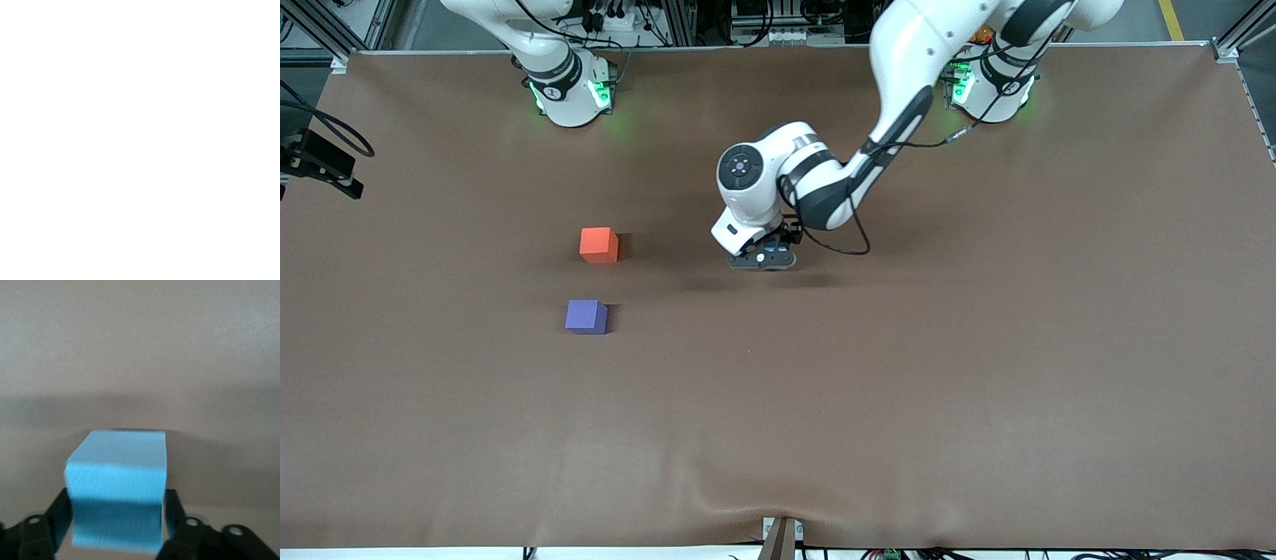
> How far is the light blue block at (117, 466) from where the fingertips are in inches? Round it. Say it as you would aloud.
two inches
